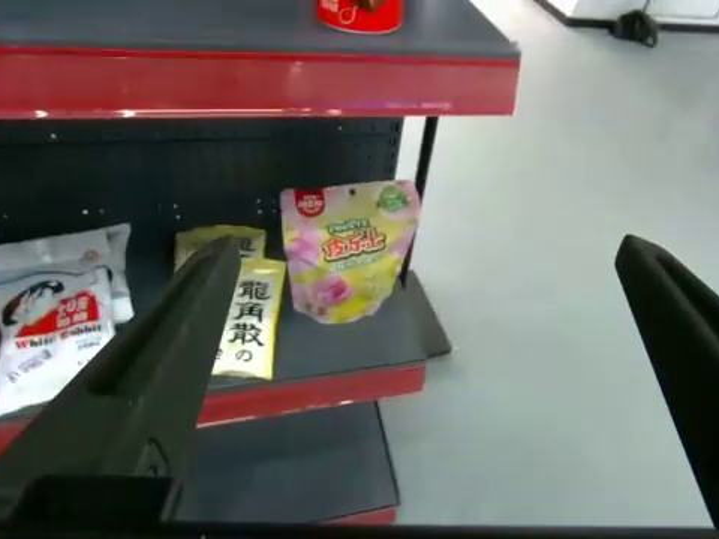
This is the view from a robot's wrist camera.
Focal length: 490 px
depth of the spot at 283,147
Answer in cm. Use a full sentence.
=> The spot at 283,147 has a depth from the camera of 73.9 cm.
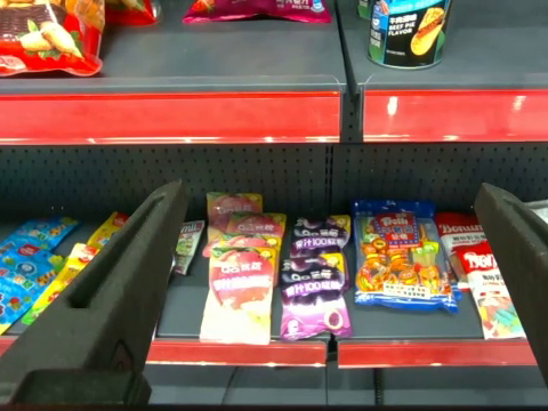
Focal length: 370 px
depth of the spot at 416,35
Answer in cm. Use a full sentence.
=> The spot at 416,35 has a depth from the camera of 29.8 cm.
